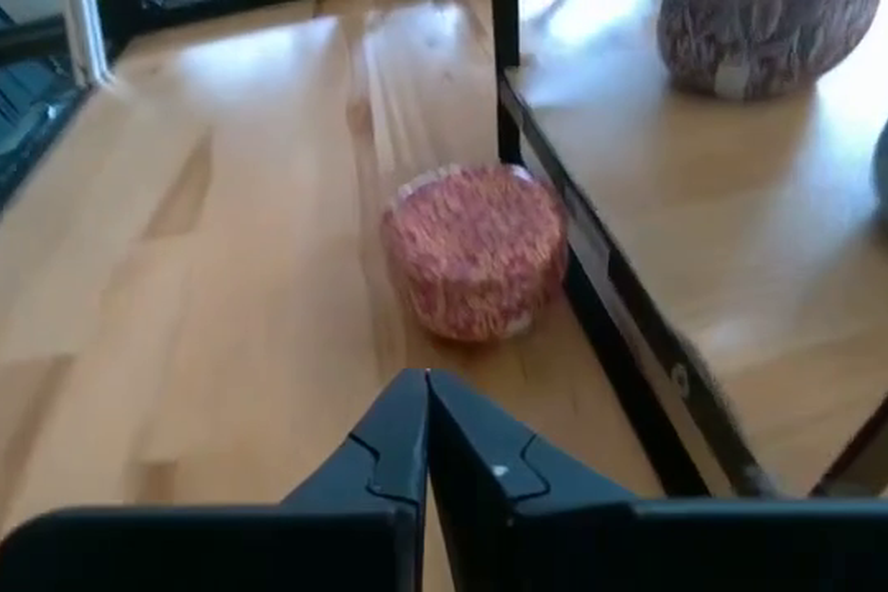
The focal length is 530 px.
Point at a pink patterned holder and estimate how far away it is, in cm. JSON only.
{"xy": [476, 216], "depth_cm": 18.1}
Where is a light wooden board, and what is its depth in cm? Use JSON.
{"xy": [727, 186], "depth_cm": 15.5}
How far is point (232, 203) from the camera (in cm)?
28.6
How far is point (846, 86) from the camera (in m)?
0.179
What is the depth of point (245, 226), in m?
0.268
